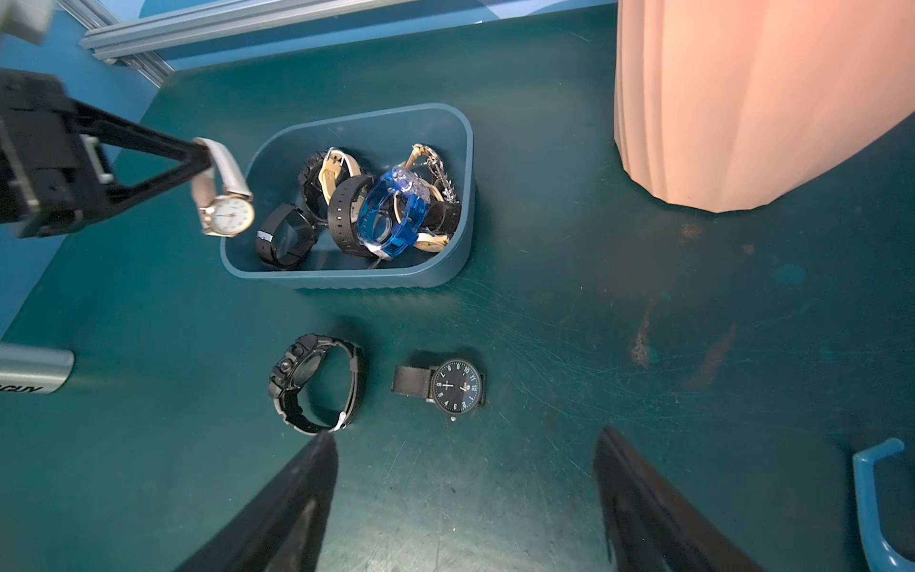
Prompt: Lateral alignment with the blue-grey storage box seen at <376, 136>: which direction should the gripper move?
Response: left

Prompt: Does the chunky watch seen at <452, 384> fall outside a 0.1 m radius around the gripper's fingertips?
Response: yes

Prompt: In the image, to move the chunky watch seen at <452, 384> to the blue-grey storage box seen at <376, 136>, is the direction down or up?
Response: up

